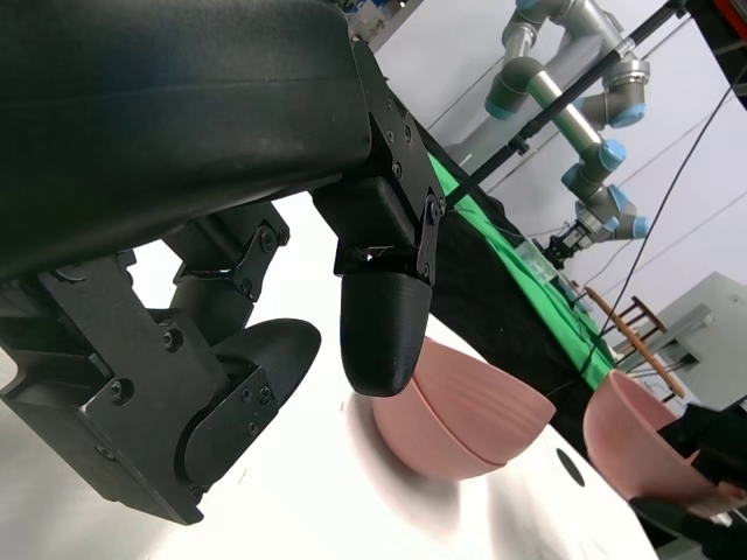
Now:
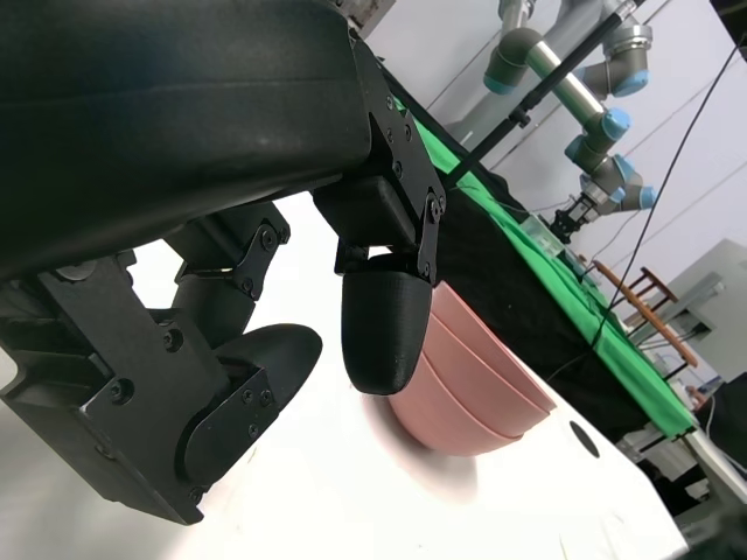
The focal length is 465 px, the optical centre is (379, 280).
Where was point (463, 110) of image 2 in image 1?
[464, 132]
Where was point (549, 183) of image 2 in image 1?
[544, 209]
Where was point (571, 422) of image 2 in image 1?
[557, 450]
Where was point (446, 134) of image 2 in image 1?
[446, 156]
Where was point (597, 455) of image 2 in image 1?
[582, 484]
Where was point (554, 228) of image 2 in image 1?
[549, 253]
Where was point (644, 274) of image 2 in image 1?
[635, 303]
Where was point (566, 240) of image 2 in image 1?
[560, 266]
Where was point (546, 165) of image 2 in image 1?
[543, 191]
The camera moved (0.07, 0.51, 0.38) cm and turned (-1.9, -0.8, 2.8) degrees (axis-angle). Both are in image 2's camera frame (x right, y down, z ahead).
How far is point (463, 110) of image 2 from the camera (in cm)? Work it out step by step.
Match in image 1: (464, 132)
Lens distortion: small
Without the rotation = (464, 132) rotated by (1.9, 0.8, -2.8) degrees = (464, 110)
Shift in x = 464 − 463 = 1 px, too small to triangulate
Depth ≈ 199.4 cm
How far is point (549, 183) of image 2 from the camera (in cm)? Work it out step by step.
Match in image 1: (544, 209)
Lens distortion: small
Without the rotation = (544, 209) rotated by (1.9, 0.8, -2.8) degrees = (548, 184)
Shift in x = 548 − 549 = -1 px, too small to triangulate
Depth ≈ 205.1 cm
